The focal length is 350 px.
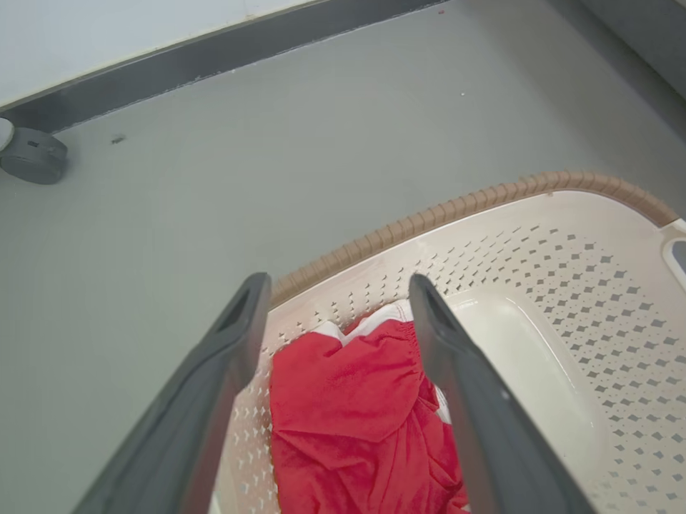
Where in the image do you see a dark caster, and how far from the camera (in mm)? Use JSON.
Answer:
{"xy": [31, 153], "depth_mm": 376}

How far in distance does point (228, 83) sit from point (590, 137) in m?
0.46

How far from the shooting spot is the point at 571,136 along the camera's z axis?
0.42 metres

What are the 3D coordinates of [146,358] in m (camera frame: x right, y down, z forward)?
(-0.199, 0.103, 0.339)

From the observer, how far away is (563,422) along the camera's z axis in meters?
0.29

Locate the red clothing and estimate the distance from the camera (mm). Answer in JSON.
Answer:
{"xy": [349, 414], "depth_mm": 242}

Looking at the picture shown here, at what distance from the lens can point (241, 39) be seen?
17.21 inches

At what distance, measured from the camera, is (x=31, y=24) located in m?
0.33

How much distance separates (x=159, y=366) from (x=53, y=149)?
0.29m

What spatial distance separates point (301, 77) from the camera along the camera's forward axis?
464mm

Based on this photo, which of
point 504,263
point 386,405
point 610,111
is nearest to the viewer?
point 386,405

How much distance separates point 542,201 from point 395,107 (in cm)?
26.2

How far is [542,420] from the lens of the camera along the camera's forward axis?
0.30 meters

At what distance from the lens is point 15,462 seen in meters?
0.30

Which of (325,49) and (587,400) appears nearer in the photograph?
(587,400)

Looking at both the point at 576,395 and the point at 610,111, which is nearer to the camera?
the point at 576,395

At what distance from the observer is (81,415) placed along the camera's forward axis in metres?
0.32

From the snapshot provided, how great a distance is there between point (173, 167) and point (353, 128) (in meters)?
0.23

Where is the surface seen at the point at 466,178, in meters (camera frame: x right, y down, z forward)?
(0.142, -0.090, 0.405)

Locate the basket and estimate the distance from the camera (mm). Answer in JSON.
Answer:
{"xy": [592, 285], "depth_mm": 254}
